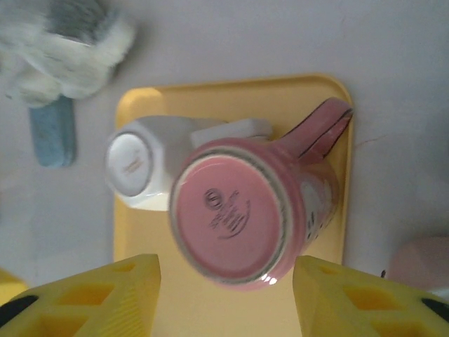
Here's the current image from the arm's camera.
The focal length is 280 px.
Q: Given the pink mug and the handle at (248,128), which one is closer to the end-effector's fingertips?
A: pink mug
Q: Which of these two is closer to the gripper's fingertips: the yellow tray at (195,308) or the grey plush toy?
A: yellow tray
